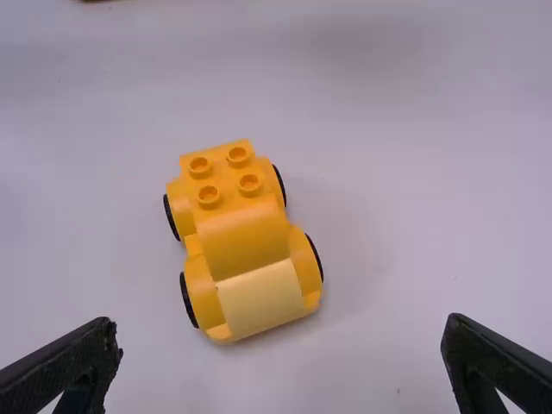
how much left or right till im lined up with the pale yellow block @ (261, 299)
Answer:
0.7 cm to the left
What advance is still needed to bring the fingertips level with the pale yellow block @ (261, 299)?
Answer:
around 3.7 cm
Camera view: the paler yellow block @ (252, 278) left or right of the gripper?
Answer:
left
What forward distance along the approach axis separates the fingertips from the paler yellow block @ (252, 278)?
Answer:
around 4.0 cm
